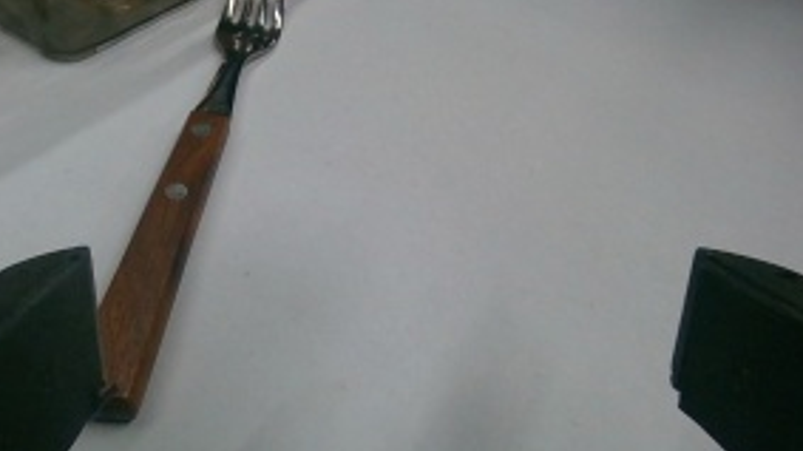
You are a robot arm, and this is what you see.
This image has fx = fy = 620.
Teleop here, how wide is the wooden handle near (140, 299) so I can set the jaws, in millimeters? 14 mm
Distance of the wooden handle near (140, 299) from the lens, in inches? 5.7 in
